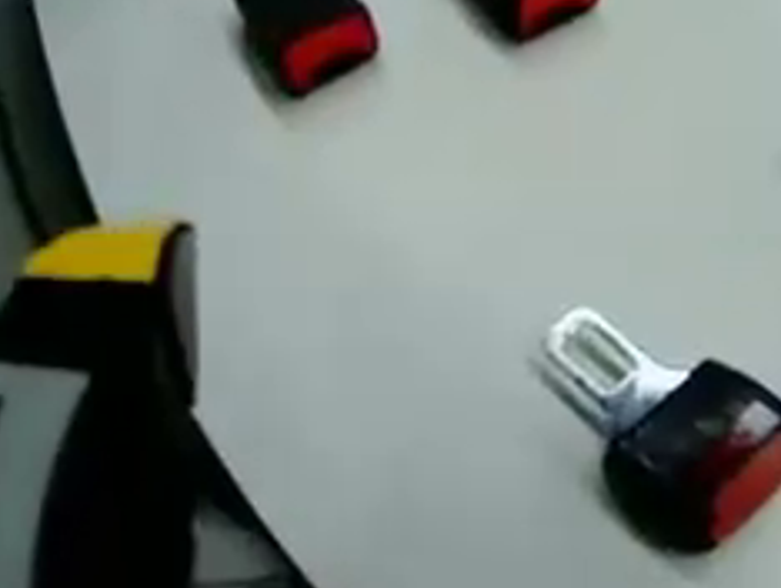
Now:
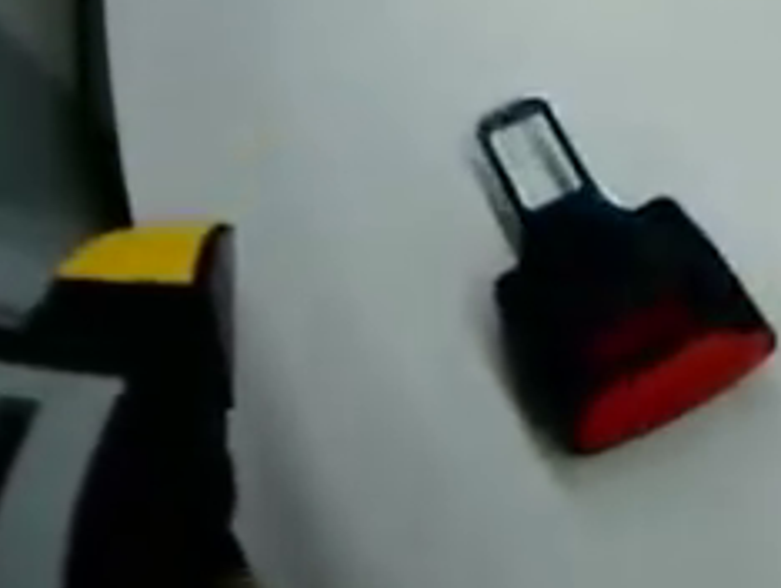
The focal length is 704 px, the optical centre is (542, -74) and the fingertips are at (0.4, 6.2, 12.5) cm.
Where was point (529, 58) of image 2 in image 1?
[546, 277]
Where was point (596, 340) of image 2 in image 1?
[699, 456]
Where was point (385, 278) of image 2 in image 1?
[498, 474]
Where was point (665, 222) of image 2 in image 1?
[715, 373]
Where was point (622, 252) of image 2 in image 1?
[693, 394]
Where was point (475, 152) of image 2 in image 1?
[542, 364]
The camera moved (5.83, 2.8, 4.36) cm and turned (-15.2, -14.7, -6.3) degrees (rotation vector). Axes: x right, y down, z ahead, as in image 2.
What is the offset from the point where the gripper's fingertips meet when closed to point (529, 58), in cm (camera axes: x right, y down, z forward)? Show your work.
Match in image 1: (546, 277)
Lens distortion: significant, but it mostly cancels in the depth
Without the rotation = (546, 277) rotated by (15.2, 14.7, 6.3) degrees = (696, 80)
Parallax in x = 696 - 529 = 167 px
Pixels from centre = 696 - 542 = 154 px
Depth = (focal length · move right - pixels from centre · move ahead) / parallax = (704 · 5.83 - 154 · 4.36) / 167 = (4104.32 - 671.44) / 167 = 3432.88 / 167 = 20.6 cm
Right of the camera = (x - centre x) · depth / focal length = (529 - 542) · 20.6 / 704 = -0.4 cm
Down from the camera = (y - centre y) · depth / focal length = (58 - (-74)) · 20.6 / 704 = 3.9 cm
From the fingertips = (right, down, depth) - fingertips = (-0.4, 3.9, 20.6) - (0.4, 6.2, 12.5) = (-0.8, -2.3, 8.1) cm
Is that point where the fingertips would close? no
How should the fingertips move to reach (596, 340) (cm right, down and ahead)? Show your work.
Match in image 1: (699, 456)
Lens distortion: too large to triangulate
Depth by eye ≈ 12.0 cm
Right of the camera ≈ 1.1 cm
Down from the camera ≈ 8.1 cm
From the fingertips = (right, down, depth) - fingertips = (1.1, 8.1, 12.0) - (0.4, 6.2, 12.5) = (0.7, 1.9, -0.5) cm
Is that point where the fingertips would close? no
